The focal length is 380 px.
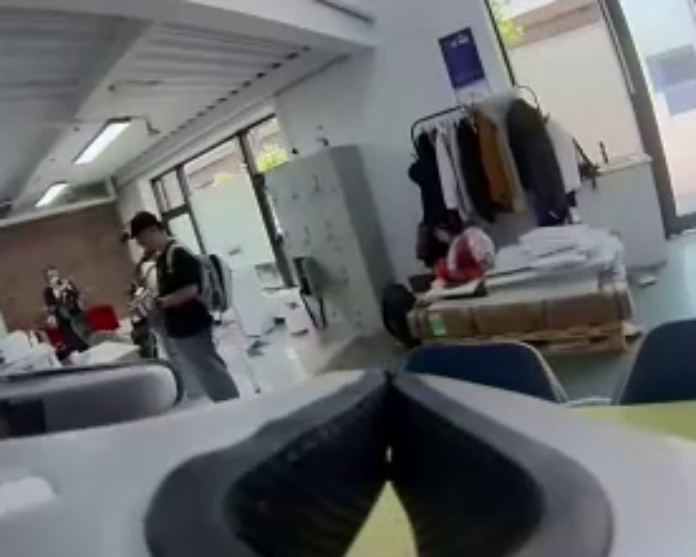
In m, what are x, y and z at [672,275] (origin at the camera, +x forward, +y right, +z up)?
(2.061, 2.136, -0.086)

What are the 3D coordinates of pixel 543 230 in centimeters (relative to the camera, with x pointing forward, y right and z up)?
(219.1, 121.8, 26.5)

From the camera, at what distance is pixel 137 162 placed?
5.048m

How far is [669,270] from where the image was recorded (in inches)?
83.16

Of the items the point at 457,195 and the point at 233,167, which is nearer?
the point at 457,195

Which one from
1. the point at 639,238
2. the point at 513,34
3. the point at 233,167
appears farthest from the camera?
the point at 233,167

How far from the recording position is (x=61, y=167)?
13.357 ft

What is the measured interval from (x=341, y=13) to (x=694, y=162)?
124.70 inches

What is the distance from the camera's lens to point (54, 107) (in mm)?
2668

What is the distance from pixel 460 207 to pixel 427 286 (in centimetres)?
103.5

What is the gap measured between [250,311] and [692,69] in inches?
197.26

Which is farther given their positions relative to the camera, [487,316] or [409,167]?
[409,167]

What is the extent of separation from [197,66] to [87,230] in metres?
3.472

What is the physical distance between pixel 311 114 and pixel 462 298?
97.48 inches

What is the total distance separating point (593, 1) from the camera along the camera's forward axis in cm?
212.9

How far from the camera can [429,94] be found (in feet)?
9.450

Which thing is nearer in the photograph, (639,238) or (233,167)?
(639,238)

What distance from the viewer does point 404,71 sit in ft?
9.566

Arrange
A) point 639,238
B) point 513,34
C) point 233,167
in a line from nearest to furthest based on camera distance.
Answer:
1. point 639,238
2. point 513,34
3. point 233,167

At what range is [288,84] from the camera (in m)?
3.537

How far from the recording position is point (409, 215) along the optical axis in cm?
342.0

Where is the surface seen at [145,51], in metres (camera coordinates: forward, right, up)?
(2.342, -1.552, 1.584)

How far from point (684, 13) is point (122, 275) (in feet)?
24.120
